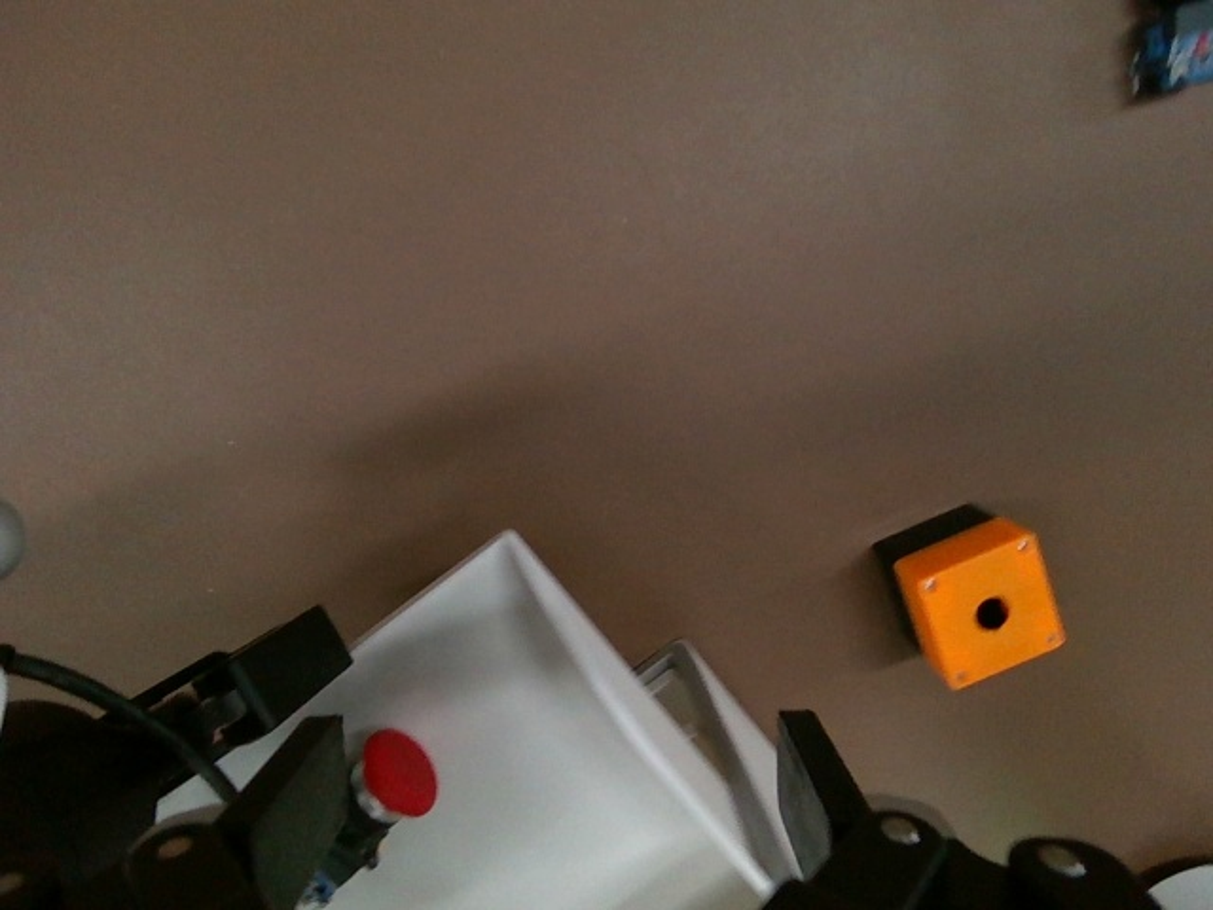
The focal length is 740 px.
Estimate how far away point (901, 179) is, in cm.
42.2
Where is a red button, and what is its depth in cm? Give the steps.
Location: (398, 768)
Opposite edges: (399, 732), (399, 812)
Size in the image = 812 - 732 = 80 px
Real size ~ 3.5 cm
Depth = focal length * real size / size in the image = 740 * 3.5 / 80 = 32.4 cm
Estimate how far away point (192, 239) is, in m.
0.402
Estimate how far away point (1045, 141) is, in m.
0.422
